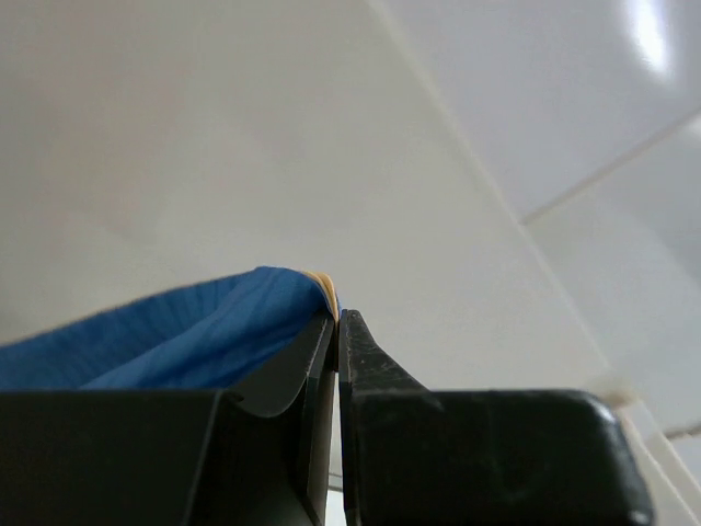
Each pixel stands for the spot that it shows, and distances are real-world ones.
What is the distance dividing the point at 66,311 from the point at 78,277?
0.171 feet

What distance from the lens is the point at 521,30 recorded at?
0.35 meters

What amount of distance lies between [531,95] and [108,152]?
1.192 ft

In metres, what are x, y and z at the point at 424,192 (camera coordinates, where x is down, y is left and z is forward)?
(-0.077, -0.071, 0.427)

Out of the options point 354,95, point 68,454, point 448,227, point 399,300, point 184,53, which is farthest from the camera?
point 399,300

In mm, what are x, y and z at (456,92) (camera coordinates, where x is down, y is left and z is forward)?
(-152, -88, 367)

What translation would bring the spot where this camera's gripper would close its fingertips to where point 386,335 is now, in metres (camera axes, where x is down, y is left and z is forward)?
(0.073, -0.050, 0.427)

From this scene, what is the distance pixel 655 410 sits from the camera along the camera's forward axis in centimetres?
115.6

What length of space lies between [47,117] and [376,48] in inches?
9.48

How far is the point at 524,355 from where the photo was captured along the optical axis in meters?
0.72

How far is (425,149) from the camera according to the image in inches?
15.59

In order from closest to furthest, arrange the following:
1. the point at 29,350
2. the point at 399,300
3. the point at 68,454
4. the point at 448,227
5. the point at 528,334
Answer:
1. the point at 68,454
2. the point at 29,350
3. the point at 448,227
4. the point at 399,300
5. the point at 528,334

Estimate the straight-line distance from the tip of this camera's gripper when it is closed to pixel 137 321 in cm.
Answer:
9.1

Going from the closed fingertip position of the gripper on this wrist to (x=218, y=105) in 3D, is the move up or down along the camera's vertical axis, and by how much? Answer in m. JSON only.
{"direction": "up", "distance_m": 0.138}

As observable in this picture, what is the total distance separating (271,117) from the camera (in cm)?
33.6

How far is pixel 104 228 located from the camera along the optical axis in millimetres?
367

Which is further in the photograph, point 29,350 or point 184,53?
point 184,53

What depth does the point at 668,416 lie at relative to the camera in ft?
4.04

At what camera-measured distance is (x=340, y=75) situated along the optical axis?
330mm

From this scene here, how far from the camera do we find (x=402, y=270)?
49.5 centimetres

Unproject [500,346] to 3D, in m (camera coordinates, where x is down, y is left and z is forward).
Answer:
(0.123, -0.233, 0.680)

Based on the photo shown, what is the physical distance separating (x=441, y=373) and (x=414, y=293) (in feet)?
0.72

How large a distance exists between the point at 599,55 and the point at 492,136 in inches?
4.50

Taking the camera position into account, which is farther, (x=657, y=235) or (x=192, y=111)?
(x=657, y=235)

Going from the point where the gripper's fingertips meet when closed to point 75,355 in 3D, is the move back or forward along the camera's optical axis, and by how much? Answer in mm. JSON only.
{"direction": "forward", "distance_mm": 29}

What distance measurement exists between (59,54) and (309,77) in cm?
16.4

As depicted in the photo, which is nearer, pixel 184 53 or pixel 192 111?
pixel 184 53
